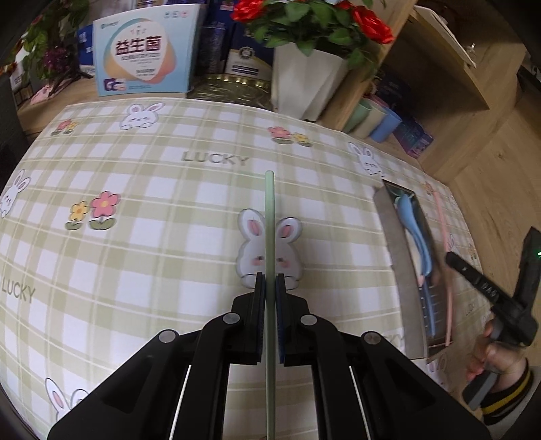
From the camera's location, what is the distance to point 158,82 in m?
0.358

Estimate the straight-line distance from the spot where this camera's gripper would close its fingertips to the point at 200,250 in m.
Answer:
0.100

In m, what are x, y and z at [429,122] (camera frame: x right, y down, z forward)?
(0.580, -0.372, 0.513)

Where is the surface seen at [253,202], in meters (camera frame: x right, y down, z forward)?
(-0.019, -0.027, 0.252)

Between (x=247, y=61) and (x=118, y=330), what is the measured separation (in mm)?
686

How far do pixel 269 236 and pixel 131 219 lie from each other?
0.533 ft

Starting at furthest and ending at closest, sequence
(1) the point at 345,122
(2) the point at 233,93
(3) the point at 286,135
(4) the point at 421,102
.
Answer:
(4) the point at 421,102, (2) the point at 233,93, (1) the point at 345,122, (3) the point at 286,135

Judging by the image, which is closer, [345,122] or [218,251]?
[218,251]

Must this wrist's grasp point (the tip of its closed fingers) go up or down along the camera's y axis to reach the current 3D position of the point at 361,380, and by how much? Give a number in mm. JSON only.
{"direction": "down", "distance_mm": 23}

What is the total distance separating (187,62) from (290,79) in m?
0.237

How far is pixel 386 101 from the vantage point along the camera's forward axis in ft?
1.913

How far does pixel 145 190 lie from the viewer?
0.217m

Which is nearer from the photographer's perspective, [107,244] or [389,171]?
[107,244]

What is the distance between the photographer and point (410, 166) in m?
0.483

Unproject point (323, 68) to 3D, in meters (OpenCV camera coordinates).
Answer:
(0.100, -0.292, 0.297)

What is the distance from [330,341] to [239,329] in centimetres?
3.6

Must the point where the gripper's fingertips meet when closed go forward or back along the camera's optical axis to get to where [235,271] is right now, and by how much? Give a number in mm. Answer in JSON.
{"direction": "forward", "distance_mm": 71}

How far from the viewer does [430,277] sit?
0.259m

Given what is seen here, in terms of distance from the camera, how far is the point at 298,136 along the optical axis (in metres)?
0.359

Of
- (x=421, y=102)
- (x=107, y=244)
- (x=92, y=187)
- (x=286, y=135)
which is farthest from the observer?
(x=421, y=102)

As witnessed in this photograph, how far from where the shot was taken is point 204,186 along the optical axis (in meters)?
0.244

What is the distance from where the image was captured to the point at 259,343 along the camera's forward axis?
7.1 centimetres

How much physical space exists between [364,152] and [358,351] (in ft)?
1.467

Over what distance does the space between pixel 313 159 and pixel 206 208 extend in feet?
0.661

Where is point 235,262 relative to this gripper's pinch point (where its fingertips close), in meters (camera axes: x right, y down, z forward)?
(-0.033, 0.003, 0.076)

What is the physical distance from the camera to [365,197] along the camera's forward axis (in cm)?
32.4
